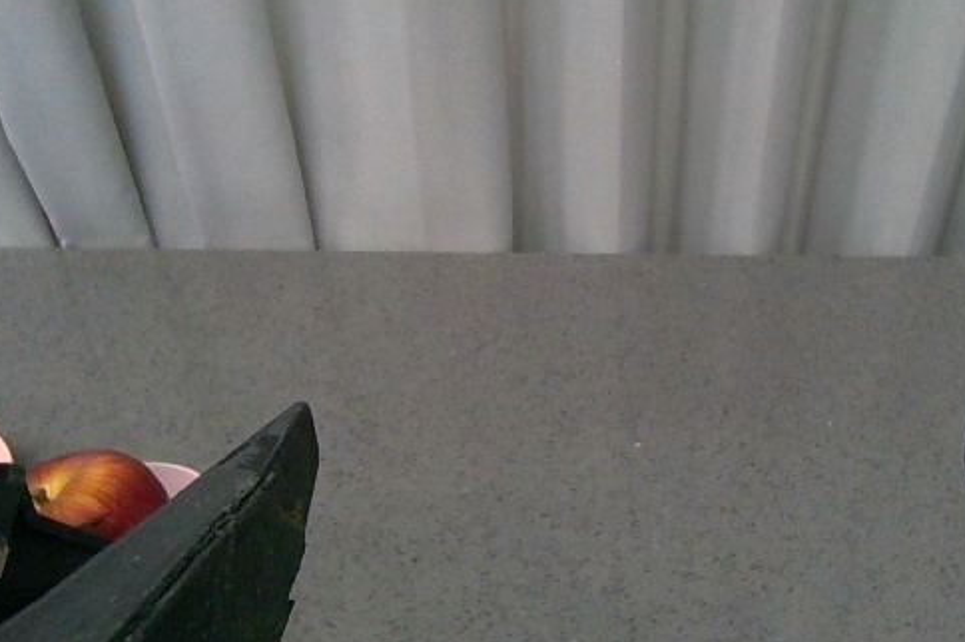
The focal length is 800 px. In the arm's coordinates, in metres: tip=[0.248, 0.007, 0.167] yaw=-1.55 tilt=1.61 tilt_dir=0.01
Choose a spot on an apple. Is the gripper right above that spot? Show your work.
Apple: pixel (102, 493)
Where the gripper would land: below the picture
Gap right in the picture ≈ -0.213 m
Gap up in the picture ≈ 0.177 m
Picture right, in the arm's axes = (cos(yaw), sin(yaw)) = (cos(-1.55), sin(-1.55)) = (0.021, -1.000)
Picture up, in the arm's axes = (-sin(yaw), cos(yaw)) = (1.000, 0.021)
Move = gap right * picture right + gap up * picture up = -0.213 * (0.021, -1.000) + 0.177 * (1.000, 0.021) = (0.173, 0.217) m
Target = tip + move = (0.248, 0.007) + (0.173, 0.217) = (0.421, 0.224) m
Length of the move = sqrt(0.173^2 + 0.217^2) = 0.278 m
Lined up (within 0.02 m)? 0.278 >= 0.02, so no
